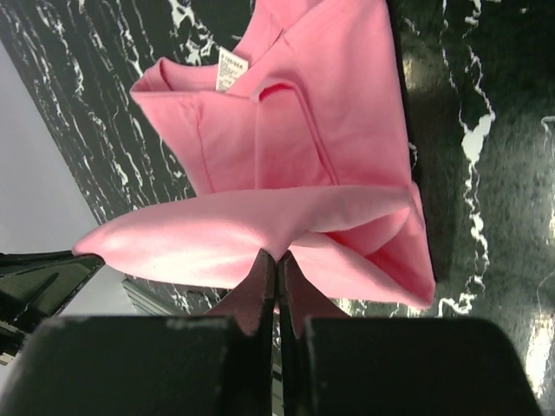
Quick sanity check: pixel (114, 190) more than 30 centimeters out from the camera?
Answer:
Yes
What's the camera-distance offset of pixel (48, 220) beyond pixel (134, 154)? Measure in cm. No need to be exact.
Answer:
23 centimeters
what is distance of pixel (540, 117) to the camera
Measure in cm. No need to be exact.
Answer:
16 centimeters
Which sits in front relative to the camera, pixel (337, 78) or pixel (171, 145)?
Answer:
Pixel (337, 78)
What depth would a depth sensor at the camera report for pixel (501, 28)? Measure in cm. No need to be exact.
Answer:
16 centimeters
